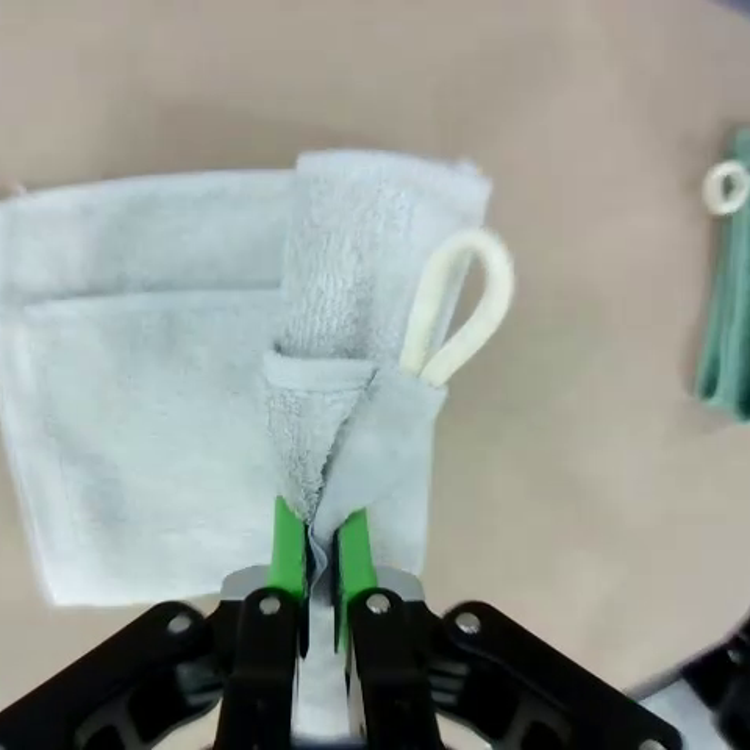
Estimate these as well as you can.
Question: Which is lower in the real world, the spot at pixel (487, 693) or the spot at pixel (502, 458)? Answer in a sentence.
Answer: It's the spot at pixel (502, 458).

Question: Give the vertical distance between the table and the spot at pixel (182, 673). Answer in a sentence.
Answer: Its height is 16.0 centimeters.

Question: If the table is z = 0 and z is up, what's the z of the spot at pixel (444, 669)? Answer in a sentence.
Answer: Its height is 16.7 centimeters.

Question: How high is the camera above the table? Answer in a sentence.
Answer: It's 22.5 centimeters up.

